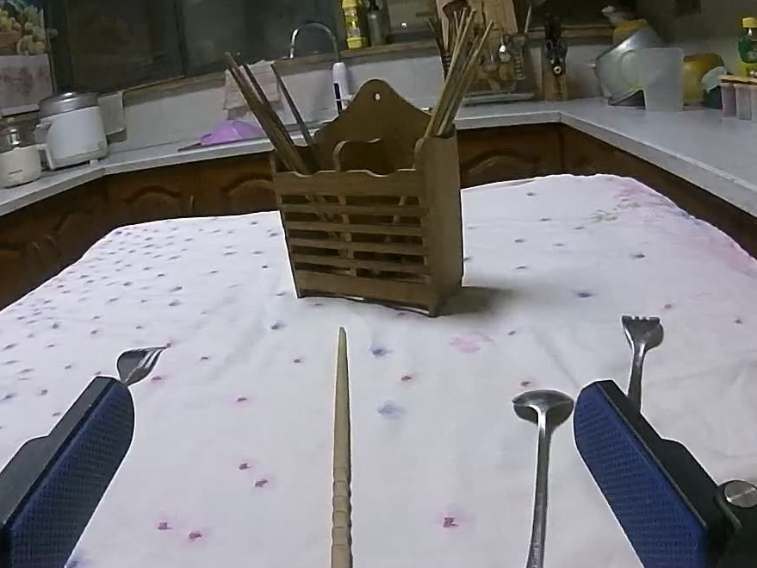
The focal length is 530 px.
Does the width of the wooden slatted utensil holder at (370, 225) exceed 20 cm?
1) Yes
2) No
2) No
which way does the wooden slatted utensil holder at (370, 225) need to move to get to the spoon at (547, 408)? left or right?
1) left
2) right
2) right
Looking at the picture, would you say the wooden chopstick at (341, 509) is left or right of the spoon at (547, 408)?
1) right
2) left
2) left
